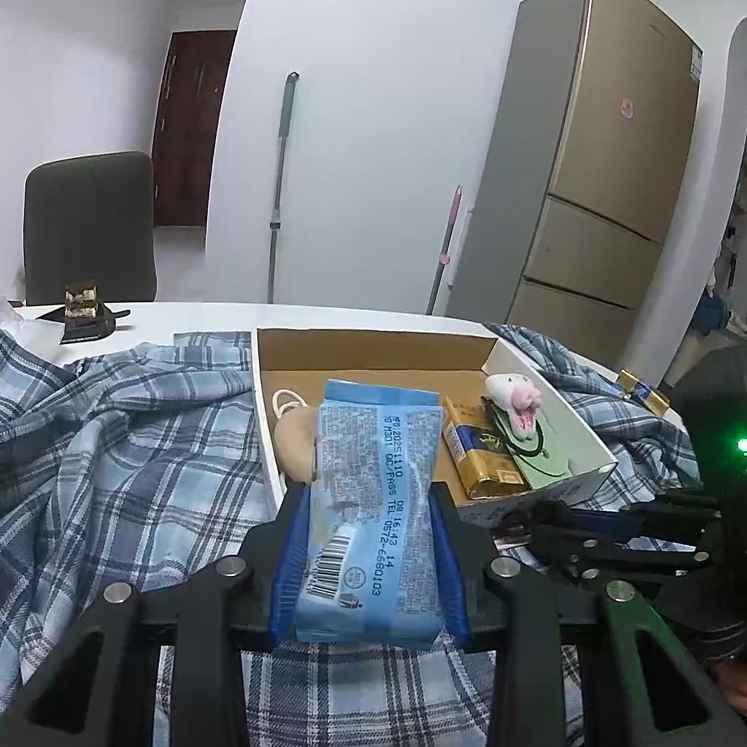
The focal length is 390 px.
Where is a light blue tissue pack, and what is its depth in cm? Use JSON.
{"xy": [370, 563], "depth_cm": 9.4}
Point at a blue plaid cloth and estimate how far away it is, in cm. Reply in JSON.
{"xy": [89, 474], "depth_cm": 16.5}
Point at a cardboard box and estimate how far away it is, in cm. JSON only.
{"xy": [451, 366], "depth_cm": 37.9}
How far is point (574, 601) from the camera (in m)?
0.066
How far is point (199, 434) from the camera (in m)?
0.250
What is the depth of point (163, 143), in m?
2.875
